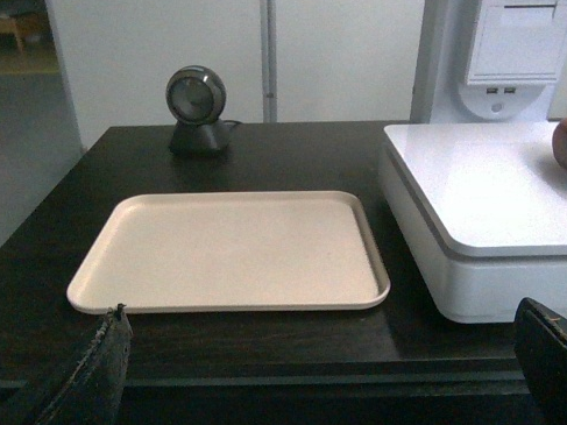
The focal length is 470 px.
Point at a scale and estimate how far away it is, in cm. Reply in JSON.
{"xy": [477, 125], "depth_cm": 58.5}
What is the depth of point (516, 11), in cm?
56.2
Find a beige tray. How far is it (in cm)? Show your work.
Position in the image: (252, 250)
Edges: (88, 254), (377, 249)
Size in the image = √((377 − 88)² + (254 − 249)²) = 289 px
Actual size ≈ 30.3 cm
Distance from the camera = focal length × actual size / size in the image = 470 × 30.3 / 289 = 49.3 cm
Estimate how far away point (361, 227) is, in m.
0.539
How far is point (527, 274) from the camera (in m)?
0.360
